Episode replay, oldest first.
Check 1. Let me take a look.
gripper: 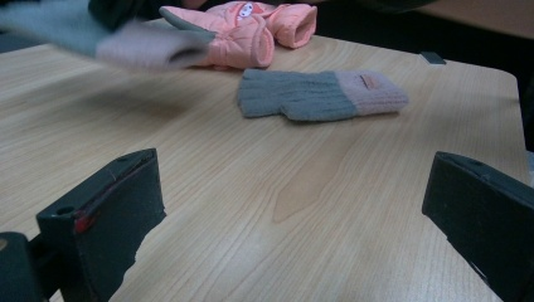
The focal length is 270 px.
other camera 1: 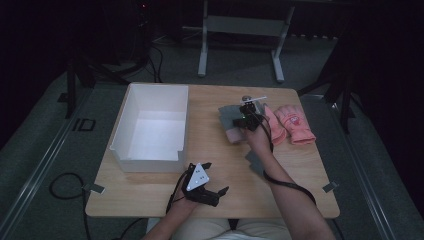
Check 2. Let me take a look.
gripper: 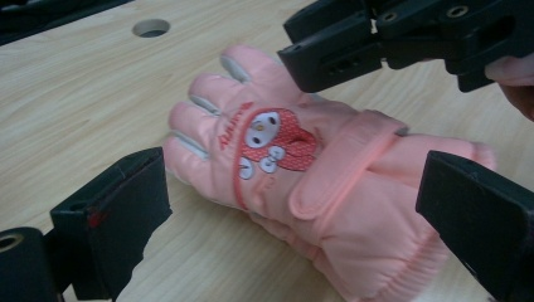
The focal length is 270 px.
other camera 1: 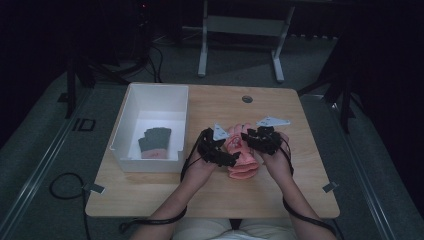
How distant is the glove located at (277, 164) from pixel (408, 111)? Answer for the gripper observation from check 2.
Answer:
8.0 in
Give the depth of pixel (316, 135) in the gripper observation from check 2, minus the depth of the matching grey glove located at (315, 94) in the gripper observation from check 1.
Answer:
-4.3 in
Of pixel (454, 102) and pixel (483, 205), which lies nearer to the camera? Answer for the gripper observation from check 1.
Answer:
Pixel (483, 205)
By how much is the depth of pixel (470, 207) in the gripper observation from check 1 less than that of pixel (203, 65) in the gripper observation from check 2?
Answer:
10.0 in
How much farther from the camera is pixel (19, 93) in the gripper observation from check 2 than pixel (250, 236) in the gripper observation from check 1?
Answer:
5.3 in
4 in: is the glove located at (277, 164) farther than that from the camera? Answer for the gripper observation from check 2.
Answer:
Yes
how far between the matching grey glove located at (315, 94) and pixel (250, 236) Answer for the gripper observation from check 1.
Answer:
6.4 in
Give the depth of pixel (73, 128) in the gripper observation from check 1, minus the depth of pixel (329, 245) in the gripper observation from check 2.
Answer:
3.7 in
